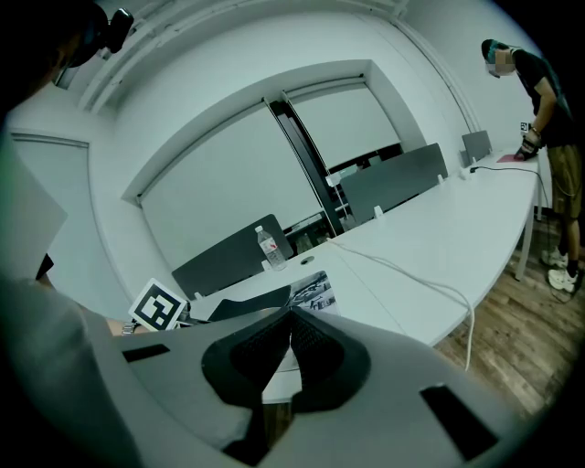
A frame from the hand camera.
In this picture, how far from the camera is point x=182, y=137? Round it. approx. 0.64 m
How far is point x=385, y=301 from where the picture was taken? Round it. approx. 0.23 m
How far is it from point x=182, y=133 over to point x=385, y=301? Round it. approx. 1.25 m
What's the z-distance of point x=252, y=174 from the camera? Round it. approx. 0.79 m
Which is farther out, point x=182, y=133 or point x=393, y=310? point x=182, y=133
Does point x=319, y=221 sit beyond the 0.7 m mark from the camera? yes
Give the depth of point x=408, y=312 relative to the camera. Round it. approx. 0.18 m
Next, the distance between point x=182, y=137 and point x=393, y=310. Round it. approx. 1.28 m
